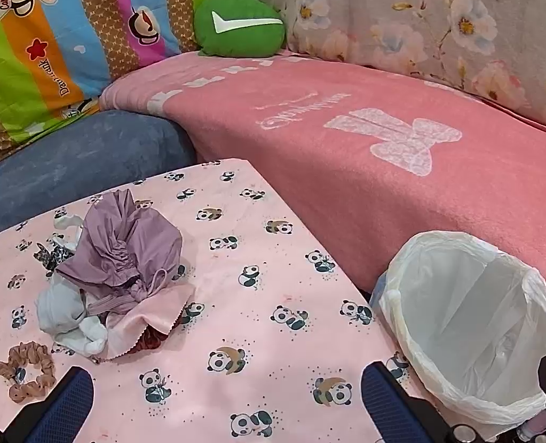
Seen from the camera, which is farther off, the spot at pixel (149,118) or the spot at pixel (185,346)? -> the spot at pixel (149,118)
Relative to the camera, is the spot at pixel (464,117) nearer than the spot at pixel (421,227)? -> no
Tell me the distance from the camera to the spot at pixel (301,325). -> ~31.1 centimeters
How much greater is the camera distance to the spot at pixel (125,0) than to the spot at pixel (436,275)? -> ~40.4 centimeters
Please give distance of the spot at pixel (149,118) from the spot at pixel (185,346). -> ~71.4 centimeters
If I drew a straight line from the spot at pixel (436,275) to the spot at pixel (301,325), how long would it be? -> ~23.4 centimeters
